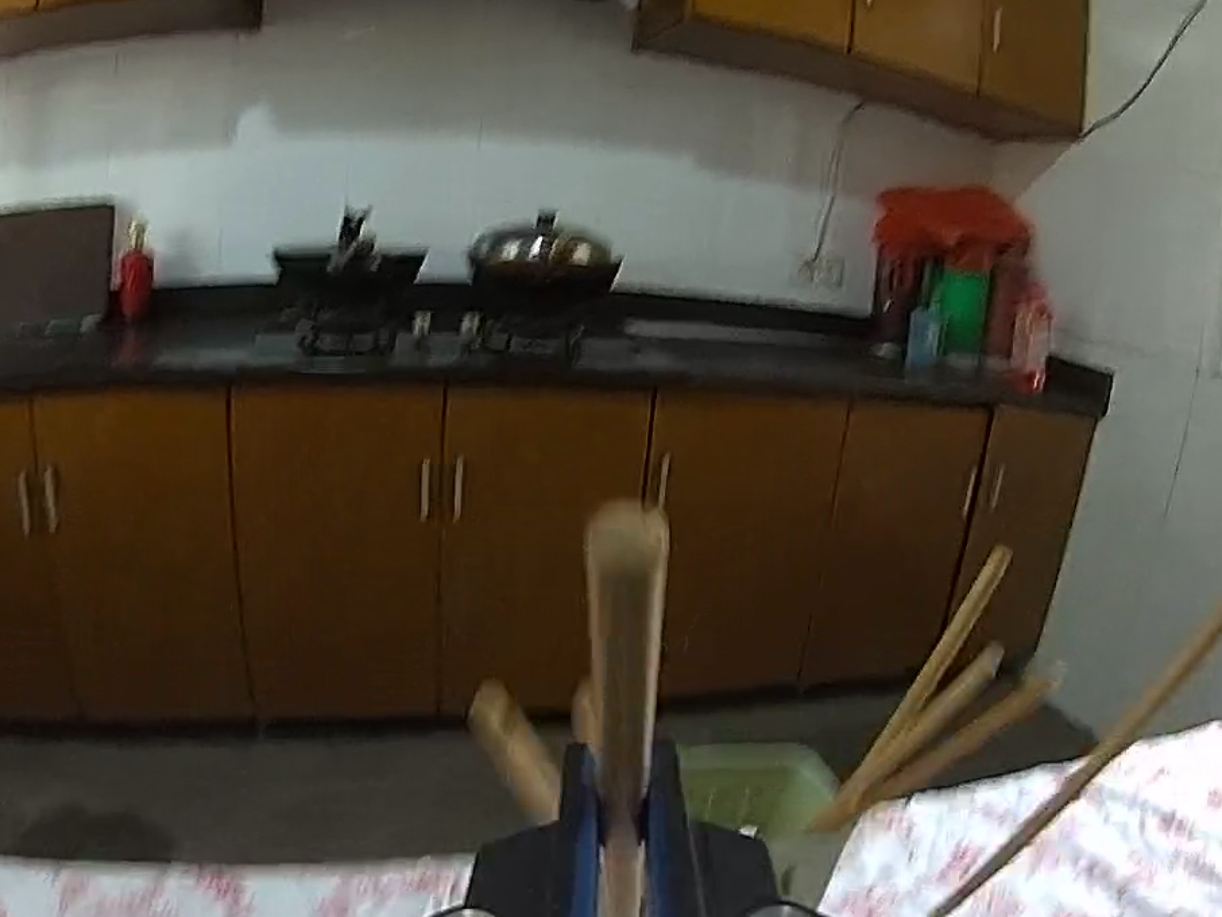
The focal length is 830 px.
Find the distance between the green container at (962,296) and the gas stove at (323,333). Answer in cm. 150.6 cm.
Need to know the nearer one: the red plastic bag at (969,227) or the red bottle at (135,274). The red bottle.
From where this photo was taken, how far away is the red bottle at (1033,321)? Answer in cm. 169.6 cm.
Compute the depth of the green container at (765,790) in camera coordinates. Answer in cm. 37.6 cm.
